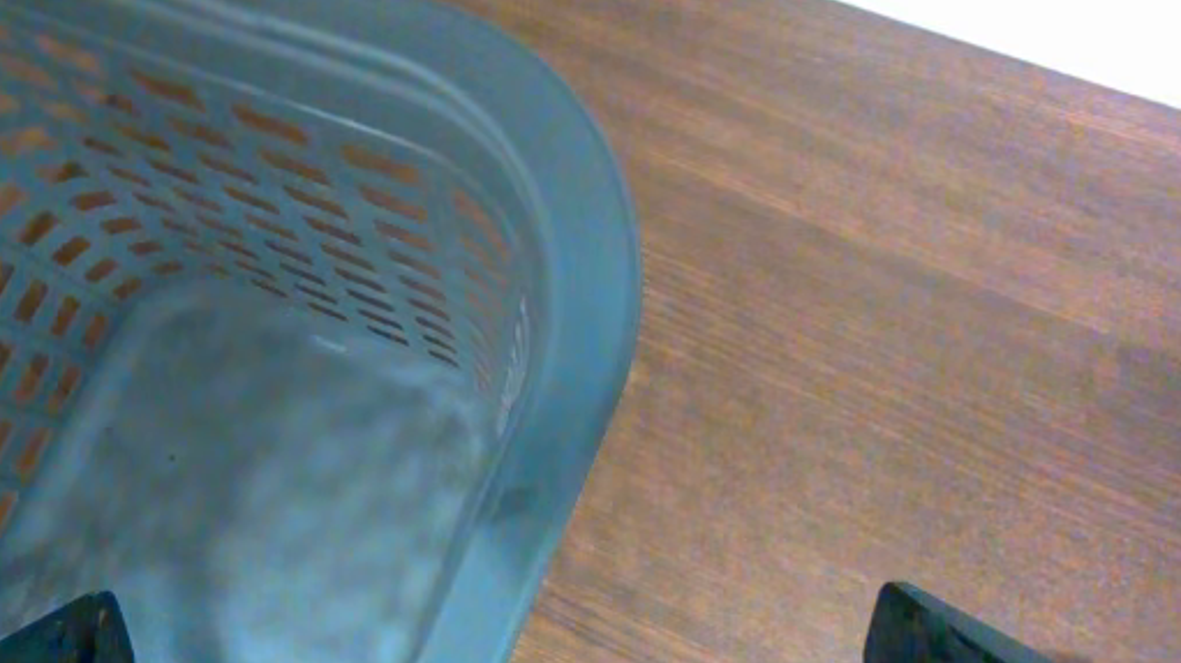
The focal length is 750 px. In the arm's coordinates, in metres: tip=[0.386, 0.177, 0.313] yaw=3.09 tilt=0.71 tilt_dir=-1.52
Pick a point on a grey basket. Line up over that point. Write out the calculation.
Grey basket: at (102, 192)
Where the gripper would land: (515, 609)
Error right in the image ≈ -0.201 m
Error up in the image ≈ 0.169 m
Image right, in the arm's axes = (cos(yaw), sin(yaw)) = (cos(3.09), sin(3.09)) = (-0.999, 0.052)
Image up, in the arm's axes = (-sin(yaw), cos(yaw)) = (-0.052, -0.999)
Move = error right * image right + error up * image up = -0.201 * (-0.999, 0.052) + 0.169 * (-0.052, -0.999) = (0.192, -0.179) m
Target = tip + move = (0.386, 0.177) + (0.192, -0.179) = (0.578, -0.002) m
Distance to move = sqrt(0.192^2 + (-0.179)^2) = 0.262 m
Already lined up (within 0.02 m)? 0.262 >= 0.02, so no
